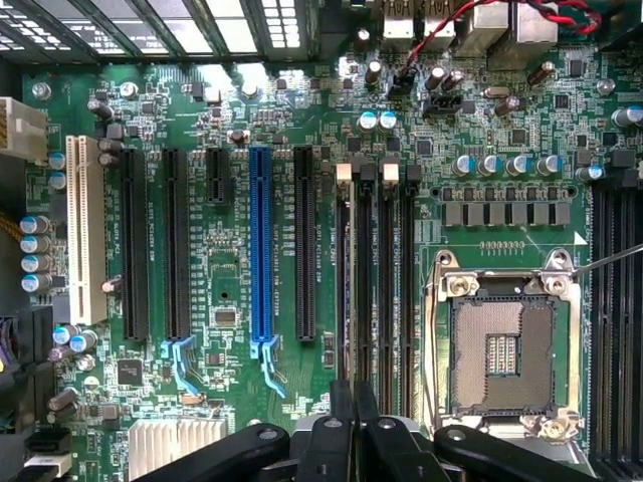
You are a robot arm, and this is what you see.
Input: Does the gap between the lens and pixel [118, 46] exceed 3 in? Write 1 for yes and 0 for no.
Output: 1
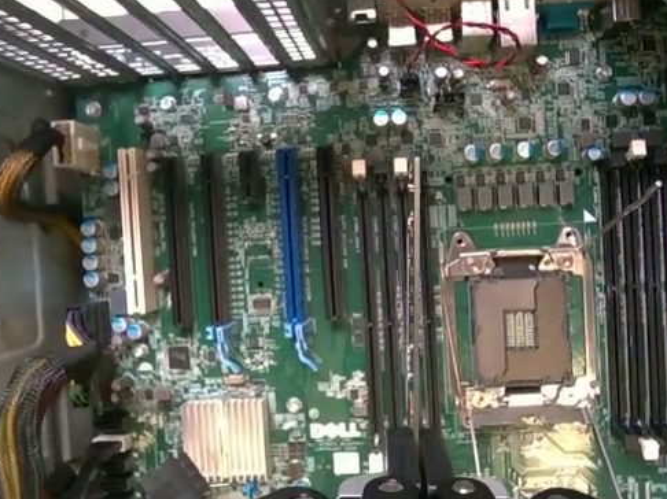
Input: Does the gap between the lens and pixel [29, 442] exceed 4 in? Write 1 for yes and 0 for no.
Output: 1
